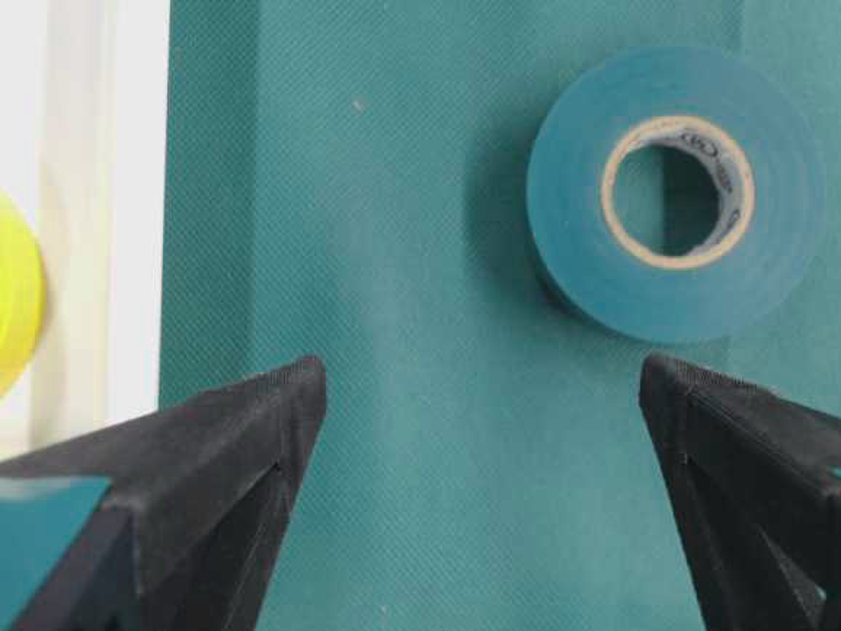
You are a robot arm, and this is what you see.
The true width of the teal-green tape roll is 7.1cm.
